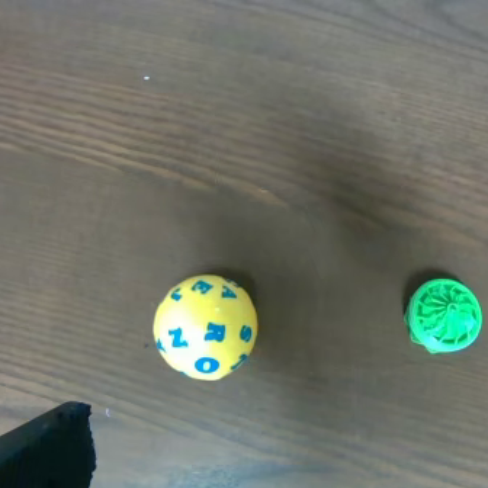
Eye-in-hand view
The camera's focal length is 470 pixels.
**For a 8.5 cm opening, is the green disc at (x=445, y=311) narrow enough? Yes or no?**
yes

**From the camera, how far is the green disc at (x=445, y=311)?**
Roughly 32.6 cm from the viewpoint.

